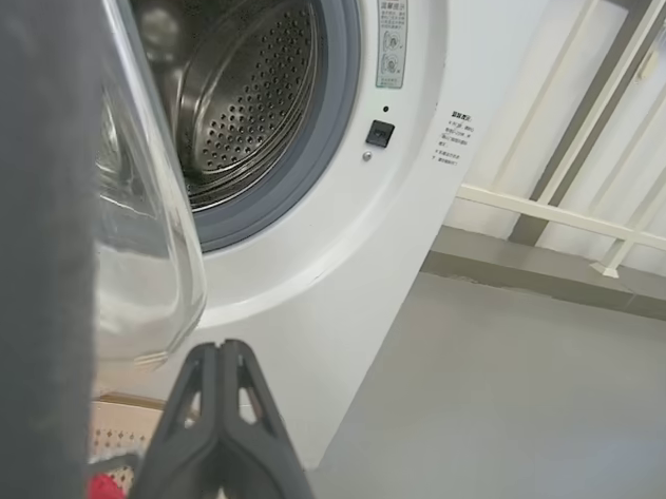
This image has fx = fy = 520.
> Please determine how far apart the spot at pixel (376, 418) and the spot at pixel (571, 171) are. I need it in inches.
Roughly 41 inches in a straight line.
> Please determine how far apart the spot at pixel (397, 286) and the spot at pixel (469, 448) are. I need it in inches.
Roughly 17 inches in a straight line.
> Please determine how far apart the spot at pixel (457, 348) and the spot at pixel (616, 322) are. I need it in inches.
Roughly 26 inches in a straight line.
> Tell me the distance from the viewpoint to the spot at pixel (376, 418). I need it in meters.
The depth is 0.85 meters.
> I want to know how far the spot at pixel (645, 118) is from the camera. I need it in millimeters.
1469 millimeters.
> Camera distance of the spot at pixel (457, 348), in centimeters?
115 centimeters.
